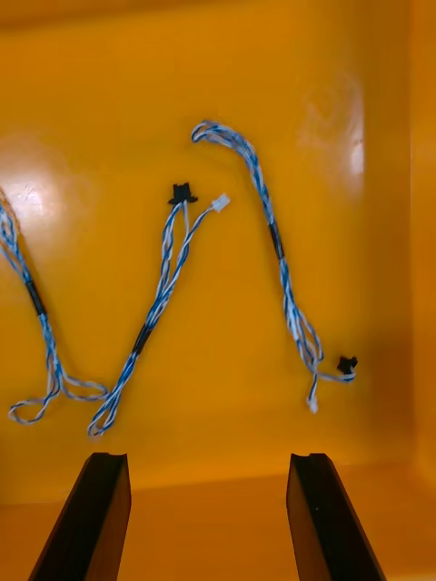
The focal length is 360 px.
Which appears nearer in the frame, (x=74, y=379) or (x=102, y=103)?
(x=102, y=103)

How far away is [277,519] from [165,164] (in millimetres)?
201

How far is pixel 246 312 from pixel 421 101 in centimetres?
13.7

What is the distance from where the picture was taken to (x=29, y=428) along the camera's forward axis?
0.216 m

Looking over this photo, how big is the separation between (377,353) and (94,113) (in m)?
0.202

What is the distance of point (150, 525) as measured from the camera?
20.2cm

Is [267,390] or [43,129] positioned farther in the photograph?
[267,390]

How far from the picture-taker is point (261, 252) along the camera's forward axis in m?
0.194

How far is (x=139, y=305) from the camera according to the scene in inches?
7.84

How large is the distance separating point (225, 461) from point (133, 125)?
200 millimetres

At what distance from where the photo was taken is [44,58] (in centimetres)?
17.5

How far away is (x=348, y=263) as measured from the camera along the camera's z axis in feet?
0.644

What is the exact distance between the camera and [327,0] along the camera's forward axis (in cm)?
17.1

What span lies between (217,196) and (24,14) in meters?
0.125

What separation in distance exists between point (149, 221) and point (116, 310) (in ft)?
0.174

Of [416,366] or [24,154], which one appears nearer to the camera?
[24,154]

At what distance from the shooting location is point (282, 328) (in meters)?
0.203

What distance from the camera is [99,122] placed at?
18.0 centimetres

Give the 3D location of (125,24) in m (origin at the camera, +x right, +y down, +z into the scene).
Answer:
(-0.041, -0.130, 0.172)

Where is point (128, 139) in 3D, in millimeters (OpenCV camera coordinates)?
(-42, -77, 182)

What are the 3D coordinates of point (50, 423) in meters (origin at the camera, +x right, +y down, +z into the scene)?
(-0.097, 0.080, 0.215)
